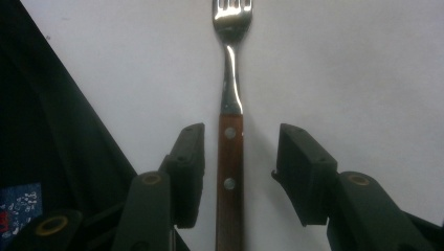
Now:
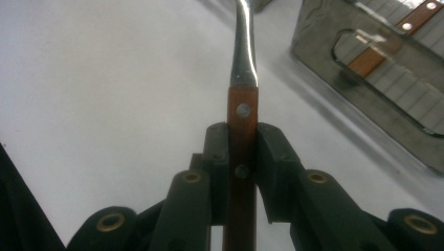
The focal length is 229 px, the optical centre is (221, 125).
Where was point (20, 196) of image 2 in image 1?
[77, 109]
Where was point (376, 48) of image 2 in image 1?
out of view
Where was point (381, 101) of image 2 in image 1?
out of view
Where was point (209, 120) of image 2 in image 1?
[344, 25]
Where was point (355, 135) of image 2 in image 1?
out of view
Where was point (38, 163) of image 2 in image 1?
[96, 69]
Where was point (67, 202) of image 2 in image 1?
[139, 121]
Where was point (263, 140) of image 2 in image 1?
on the gripper
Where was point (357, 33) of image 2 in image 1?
out of view
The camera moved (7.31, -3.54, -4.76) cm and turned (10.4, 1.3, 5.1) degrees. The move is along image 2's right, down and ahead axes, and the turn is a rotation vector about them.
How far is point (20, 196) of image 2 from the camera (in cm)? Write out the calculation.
Match in image 1: (77, 109)
Lens distortion: small
Corrected for the turn = (77, 109) rotated by (-10.4, -1.3, -5.1) degrees = (69, 164)
Shift in x = 69 - 20 = 49 px
Pixels from centre = 69 - 221 = -152 px
Depth = (focal length · move right - pixels from centre · move ahead) / shift = (229 · 7.31 - (-152) · (-4.76)) / 49 = (1673.99 - 723.52) / 49 = 950.47 / 49 = 19.4 cm
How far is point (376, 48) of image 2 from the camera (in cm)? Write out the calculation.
Match in image 1: out of view, so can't triangulate
Depth by eye ≈ 12.1 cm
